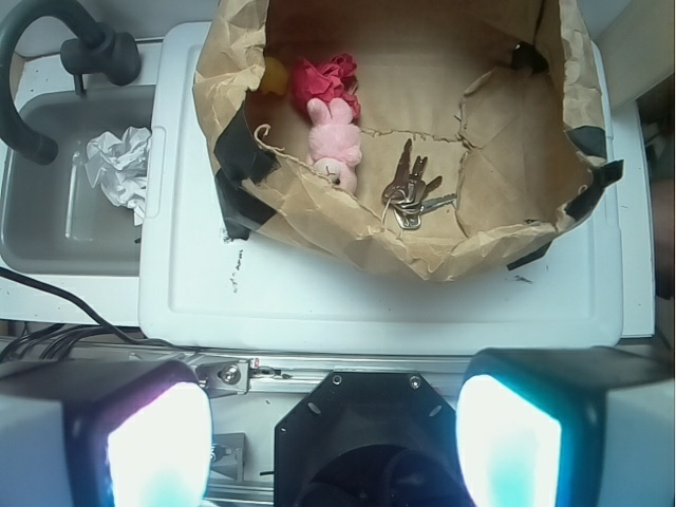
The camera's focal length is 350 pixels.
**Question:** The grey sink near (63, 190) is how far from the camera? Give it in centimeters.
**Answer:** 35

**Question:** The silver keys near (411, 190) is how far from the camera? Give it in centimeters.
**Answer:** 28

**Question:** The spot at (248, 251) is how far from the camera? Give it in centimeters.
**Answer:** 29

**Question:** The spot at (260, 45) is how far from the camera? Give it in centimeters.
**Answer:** 20

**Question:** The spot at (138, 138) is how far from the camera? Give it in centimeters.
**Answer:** 34

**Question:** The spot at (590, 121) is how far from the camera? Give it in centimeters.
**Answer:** 18

